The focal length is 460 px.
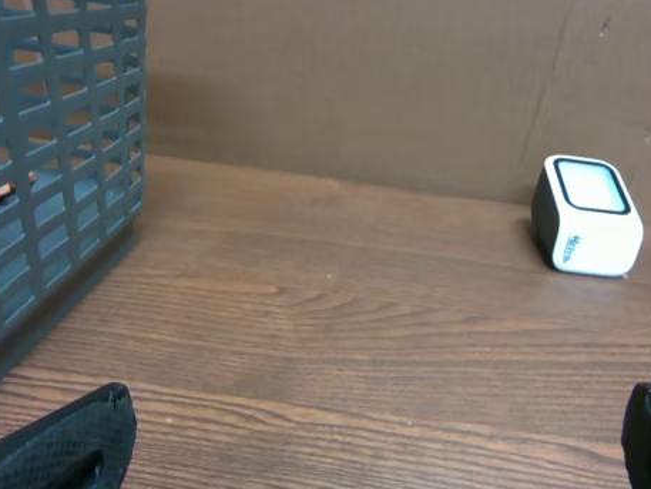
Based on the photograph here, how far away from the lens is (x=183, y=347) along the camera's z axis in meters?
0.339

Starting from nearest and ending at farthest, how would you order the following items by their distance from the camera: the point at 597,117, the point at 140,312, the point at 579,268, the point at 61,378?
the point at 61,378, the point at 140,312, the point at 579,268, the point at 597,117

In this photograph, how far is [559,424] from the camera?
29.6cm

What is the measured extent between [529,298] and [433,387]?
0.160 meters

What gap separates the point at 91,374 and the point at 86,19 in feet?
0.725

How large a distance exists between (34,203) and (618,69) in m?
0.584

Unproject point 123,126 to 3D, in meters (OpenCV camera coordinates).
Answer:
(-0.152, -0.089, 0.365)

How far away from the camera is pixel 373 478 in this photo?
260mm

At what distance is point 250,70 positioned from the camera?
58.3cm

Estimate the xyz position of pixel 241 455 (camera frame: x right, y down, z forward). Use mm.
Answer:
(-47, 120, 268)

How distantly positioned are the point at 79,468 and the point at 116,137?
1.144 feet

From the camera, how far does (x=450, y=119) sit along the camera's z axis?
0.568m

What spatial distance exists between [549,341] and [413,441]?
163mm

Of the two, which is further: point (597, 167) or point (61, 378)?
point (597, 167)

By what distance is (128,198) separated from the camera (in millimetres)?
410

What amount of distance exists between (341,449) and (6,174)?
0.237 m

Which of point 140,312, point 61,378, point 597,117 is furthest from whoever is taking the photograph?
point 597,117

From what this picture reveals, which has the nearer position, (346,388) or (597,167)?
(346,388)

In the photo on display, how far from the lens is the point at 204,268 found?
42.5 centimetres

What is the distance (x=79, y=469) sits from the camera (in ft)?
0.273

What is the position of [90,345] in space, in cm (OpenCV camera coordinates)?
(-16.1, 7.0, 33.6)

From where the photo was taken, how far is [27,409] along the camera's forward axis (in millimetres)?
289

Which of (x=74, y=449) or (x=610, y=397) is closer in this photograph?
(x=74, y=449)
